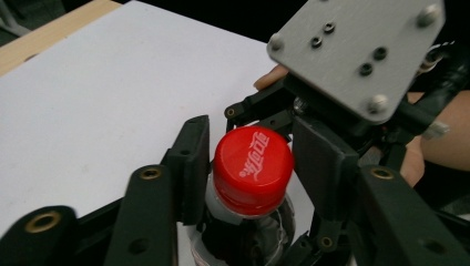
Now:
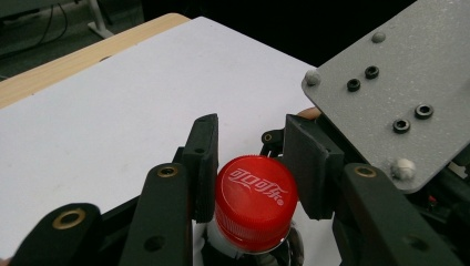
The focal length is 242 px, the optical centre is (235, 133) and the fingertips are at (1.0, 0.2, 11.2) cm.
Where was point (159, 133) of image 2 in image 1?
[114, 128]
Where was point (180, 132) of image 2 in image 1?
[137, 123]
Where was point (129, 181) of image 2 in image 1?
[93, 181]
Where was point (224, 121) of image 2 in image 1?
[180, 105]
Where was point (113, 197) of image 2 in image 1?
[79, 200]
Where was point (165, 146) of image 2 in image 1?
[125, 139]
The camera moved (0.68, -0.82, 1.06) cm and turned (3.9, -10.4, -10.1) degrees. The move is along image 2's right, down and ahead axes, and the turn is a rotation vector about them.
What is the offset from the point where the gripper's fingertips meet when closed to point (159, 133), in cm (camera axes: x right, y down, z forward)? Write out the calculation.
In image 1: (114, 128)
Lens distortion: small
With the camera's turn undone = (114, 128) rotated by (-3.9, 10.4, 10.1) degrees = (166, 128)
Shift in x = 166 - 159 = 7 px, too small to triangulate
Depth ~ 35.1 cm
Right of the camera = (x - centre x) * depth / focal length = (159 - 235) * 35.1 / 242 = -11.0 cm
Down from the camera = (y - centre y) * depth / focal length = (133 - 133) * 35.1 / 242 = 0.0 cm
From the fingertips = (right, down, depth) - fingertips = (-11.0, 0.0, 35.1) - (1.0, 0.2, 11.2) = (-12.0, -0.2, 23.9) cm
If I closed now, would that point be between the fingertips? no
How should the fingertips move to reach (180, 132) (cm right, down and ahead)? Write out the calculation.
In image 1: (137, 123)
Lens distortion: small
With the camera's turn undone = (137, 123) rotated by (-3.9, 10.4, 10.1) degrees = (187, 127)
Shift in x = 187 - 180 = 7 px, too small to triangulate
Depth ~ 35.6 cm
Right of the camera = (x - centre x) * depth / focal length = (180 - 235) * 35.6 / 242 = -8.1 cm
Down from the camera = (y - centre y) * depth / focal length = (132 - 133) * 35.6 / 242 = -0.1 cm
From the fingertips = (right, down, depth) - fingertips = (-8.1, -0.1, 35.6) - (1.0, 0.2, 11.2) = (-9.1, -0.3, 24.4) cm
If I closed now, would that point be between the fingertips? no
